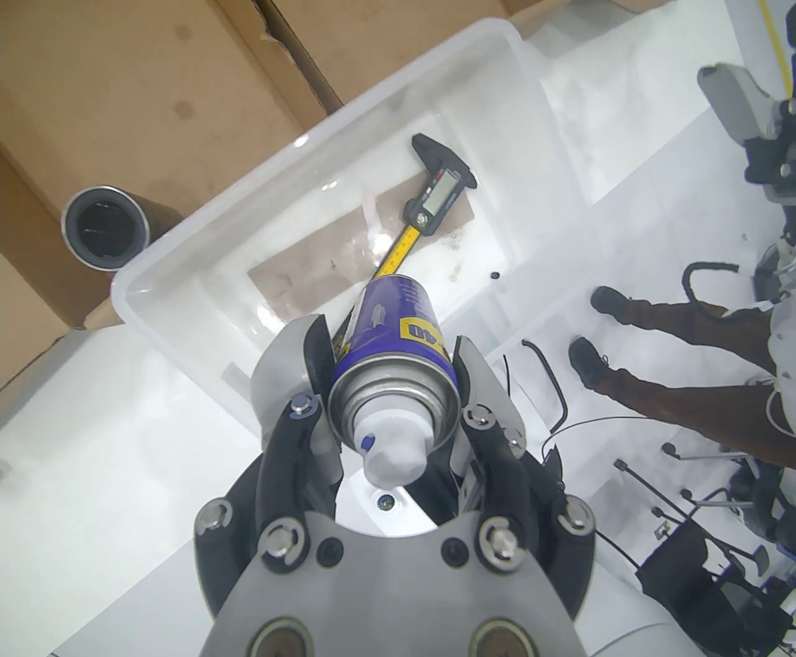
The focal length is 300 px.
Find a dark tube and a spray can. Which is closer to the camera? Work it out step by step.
Dark tube: pixel (106, 228), depth ~ 18.0 cm
Spray can: pixel (387, 323), depth ~ 11.3 cm
Depths: 11.3 < 18.0
Closer to the camera: spray can
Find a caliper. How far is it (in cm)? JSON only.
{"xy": [435, 185], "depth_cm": 26.3}
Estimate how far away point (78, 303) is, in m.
0.195
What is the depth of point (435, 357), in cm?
9.9
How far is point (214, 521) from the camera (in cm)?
6.9
